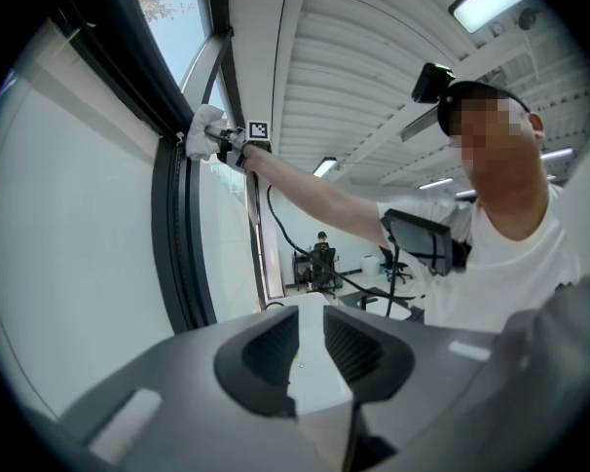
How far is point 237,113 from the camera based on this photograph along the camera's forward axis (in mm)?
1013

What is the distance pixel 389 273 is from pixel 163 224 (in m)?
3.333

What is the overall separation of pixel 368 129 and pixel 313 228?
1.999m

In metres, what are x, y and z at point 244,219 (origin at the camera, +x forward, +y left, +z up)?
(1.518, 0.536, 0.176)

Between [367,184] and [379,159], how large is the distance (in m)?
1.052

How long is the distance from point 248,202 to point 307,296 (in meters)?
1.309

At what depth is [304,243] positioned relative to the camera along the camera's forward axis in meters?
2.929

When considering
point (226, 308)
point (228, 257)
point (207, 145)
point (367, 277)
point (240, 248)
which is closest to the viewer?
point (207, 145)

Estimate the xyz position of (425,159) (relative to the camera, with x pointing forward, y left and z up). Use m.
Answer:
(2.154, -2.667, 1.575)

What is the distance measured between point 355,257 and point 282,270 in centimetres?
162.3

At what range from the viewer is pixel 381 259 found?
3.054 meters

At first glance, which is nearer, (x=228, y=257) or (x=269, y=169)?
(x=269, y=169)

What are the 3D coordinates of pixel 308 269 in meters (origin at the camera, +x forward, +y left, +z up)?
(2.440, -0.221, -0.563)

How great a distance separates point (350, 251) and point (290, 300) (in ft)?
6.799

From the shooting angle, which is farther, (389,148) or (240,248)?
(389,148)

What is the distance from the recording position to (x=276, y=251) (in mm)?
2391

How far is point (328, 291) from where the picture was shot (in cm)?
244.4

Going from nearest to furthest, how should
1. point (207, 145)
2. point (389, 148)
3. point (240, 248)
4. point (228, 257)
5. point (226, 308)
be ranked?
point (207, 145) → point (226, 308) → point (228, 257) → point (240, 248) → point (389, 148)

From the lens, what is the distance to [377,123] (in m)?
1.428

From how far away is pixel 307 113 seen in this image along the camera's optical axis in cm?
134.1

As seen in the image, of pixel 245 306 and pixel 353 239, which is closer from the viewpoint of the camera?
pixel 245 306

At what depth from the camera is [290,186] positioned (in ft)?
1.210

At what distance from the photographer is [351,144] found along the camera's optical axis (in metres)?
1.953
